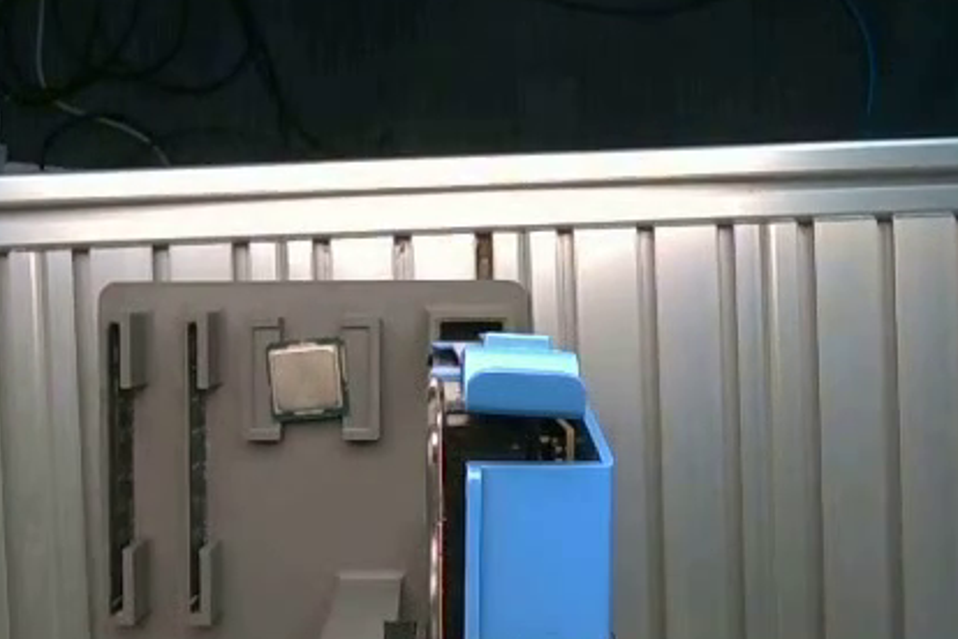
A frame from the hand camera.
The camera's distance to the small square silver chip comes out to 17.0 inches.
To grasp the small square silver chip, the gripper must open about 1.4 inches.
